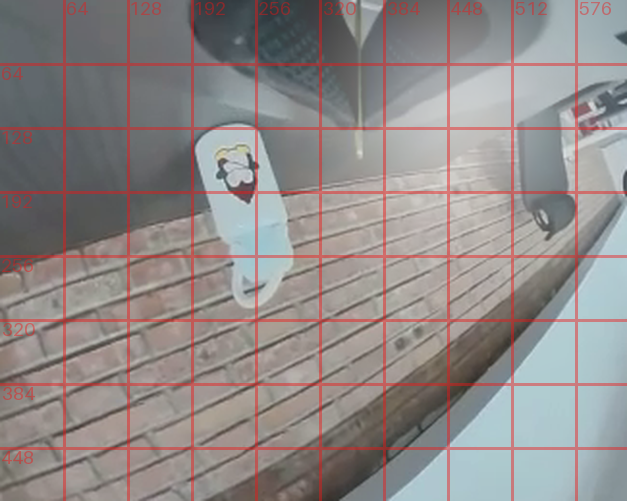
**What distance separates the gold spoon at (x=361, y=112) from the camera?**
Its depth is about 10.5cm.

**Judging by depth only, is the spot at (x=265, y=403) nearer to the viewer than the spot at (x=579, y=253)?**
yes

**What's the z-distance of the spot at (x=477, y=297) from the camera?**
85.3cm, roughly.

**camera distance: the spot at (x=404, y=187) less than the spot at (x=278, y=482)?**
no

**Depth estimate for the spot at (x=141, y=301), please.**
Maybe 49.0cm.

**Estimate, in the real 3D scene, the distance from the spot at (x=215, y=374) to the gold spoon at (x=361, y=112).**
~53.4cm

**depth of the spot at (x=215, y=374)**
Maybe 51.0cm.

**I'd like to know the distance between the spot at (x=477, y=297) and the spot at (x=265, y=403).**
It's about 72.6cm.

